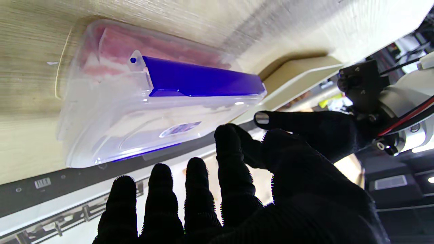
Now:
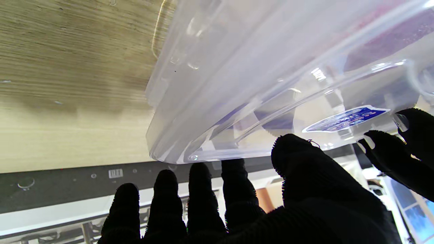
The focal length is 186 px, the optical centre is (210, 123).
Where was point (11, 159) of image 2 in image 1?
out of view
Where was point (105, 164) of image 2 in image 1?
[30, 176]
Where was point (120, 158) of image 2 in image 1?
[45, 168]
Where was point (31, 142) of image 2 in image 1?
out of view
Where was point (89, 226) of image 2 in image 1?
[24, 234]
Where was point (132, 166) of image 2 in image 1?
[60, 173]
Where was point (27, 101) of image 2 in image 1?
out of view
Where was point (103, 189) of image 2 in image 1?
[32, 199]
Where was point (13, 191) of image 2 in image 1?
out of view
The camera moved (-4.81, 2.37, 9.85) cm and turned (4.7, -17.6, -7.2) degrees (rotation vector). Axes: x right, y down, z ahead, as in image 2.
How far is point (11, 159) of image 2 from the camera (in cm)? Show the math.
Match in image 1: out of view, so can't triangulate
Depth by eye ≈ 25.0 cm
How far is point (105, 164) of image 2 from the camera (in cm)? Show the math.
Match in image 1: (30, 176)
Lens distortion: small
With the camera's turn undone = (30, 176) rotated by (-4.7, 17.6, 7.2) degrees = (110, 164)
Disparity in x = 110 - 105 = 5 px, too small to triangulate
Depth by eye ≈ 36.4 cm
